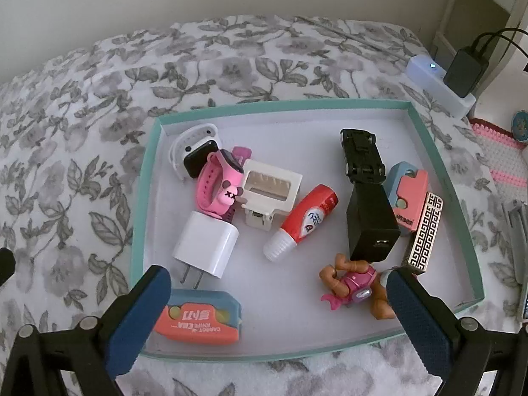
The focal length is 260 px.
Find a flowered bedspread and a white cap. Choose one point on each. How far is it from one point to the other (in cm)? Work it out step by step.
Flowered bedspread: at (58, 226), depth ≈ 22.3 cm
White cap: at (275, 249), depth ≈ 19.9 cm
Gap in the image plane ≈ 25.2 cm
Depth gap = 22.3 - 19.9 = 2.4 cm
Straight-line distance = √(gap in the image plane² + depth gap²) = √(25.2² + 2.4²) = 25.3 cm
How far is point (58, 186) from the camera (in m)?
0.247
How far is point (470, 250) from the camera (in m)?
0.187
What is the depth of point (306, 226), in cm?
20.3
